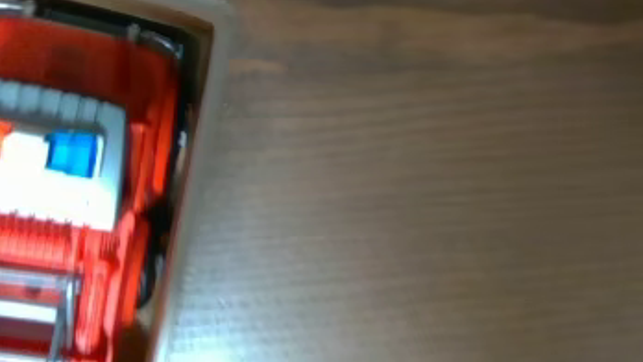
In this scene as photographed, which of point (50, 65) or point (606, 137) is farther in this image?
point (606, 137)

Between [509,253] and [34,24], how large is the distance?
0.587 ft

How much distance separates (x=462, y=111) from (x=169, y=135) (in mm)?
110

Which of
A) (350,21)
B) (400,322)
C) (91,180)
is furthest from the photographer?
(400,322)

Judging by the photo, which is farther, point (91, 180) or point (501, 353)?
point (501, 353)

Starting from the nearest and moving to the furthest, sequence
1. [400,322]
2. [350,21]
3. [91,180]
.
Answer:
[91,180], [350,21], [400,322]

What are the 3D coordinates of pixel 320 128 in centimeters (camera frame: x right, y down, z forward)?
(-0.1, -1.8, 20.9)

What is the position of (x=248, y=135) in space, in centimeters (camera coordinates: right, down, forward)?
(-2.5, -1.5, 20.5)

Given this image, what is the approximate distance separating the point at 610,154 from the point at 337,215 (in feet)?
0.350

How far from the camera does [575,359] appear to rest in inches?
9.69

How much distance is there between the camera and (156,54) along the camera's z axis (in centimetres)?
15.6

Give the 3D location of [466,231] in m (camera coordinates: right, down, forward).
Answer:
(0.054, 0.019, 0.227)

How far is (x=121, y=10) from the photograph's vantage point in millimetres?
178

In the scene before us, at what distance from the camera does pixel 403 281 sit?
22.5 cm

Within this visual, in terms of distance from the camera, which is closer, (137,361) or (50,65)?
(50,65)

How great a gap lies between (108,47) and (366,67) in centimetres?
9.1

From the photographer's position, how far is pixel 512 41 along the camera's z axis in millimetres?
217

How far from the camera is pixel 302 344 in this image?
0.728 ft

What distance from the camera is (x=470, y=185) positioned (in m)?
0.224

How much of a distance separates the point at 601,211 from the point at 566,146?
0.031 m

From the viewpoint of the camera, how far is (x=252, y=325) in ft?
0.712

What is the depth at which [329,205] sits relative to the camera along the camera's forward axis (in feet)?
0.705
